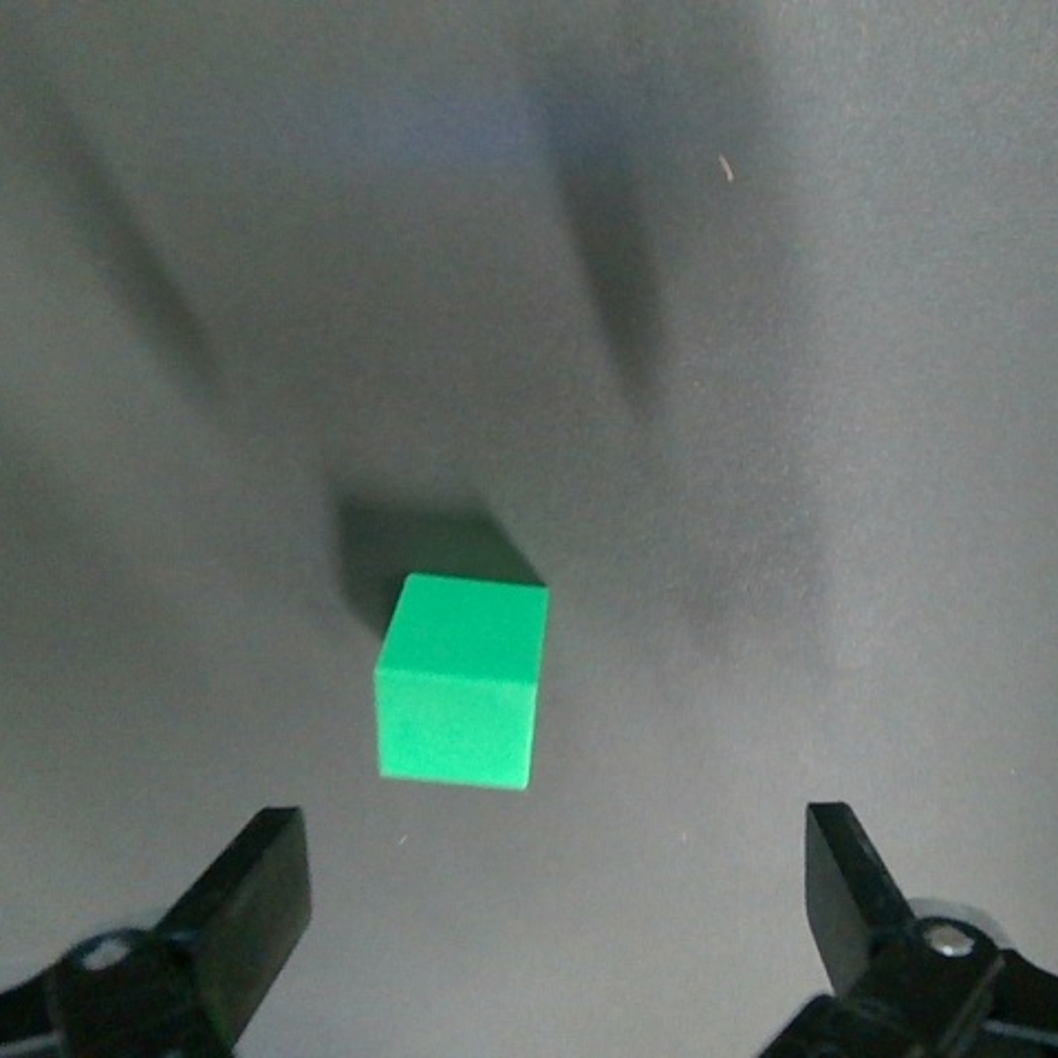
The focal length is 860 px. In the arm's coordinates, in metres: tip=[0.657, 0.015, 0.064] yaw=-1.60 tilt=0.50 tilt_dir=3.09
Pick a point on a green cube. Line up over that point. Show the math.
Green cube: at (461, 655)
Going straight down, the gripper lands at: (574, 635)
Offset right in the picture ≈ -0.023 m
Offset up in the picture ≈ 0.015 m, ignoring height (the point only appears below the landing spot because of the viewpoint)
Picture right, in the arm's axes = (cos(yaw), sin(yaw)) = (cos(-1.60), sin(-1.60)) = (-0.029, -1.000)
Picture up, in the arm's axes = (-sin(yaw), cos(yaw)) = (1.000, -0.029)
Move = offset right × picture right + offset up × picture up = -0.023 × (-0.029, -1.000) + 0.015 × (1.000, -0.029) = (0.016, 0.023) m
Target = tip + move = (0.657, 0.015) + (0.016, 0.023) = (0.673, 0.038) m
Length of the move = √(0.016² + 0.023²) = 0.028 m
Lined up to begin with (within 0.02 m)? 0.028 ≥ 0.02, so no
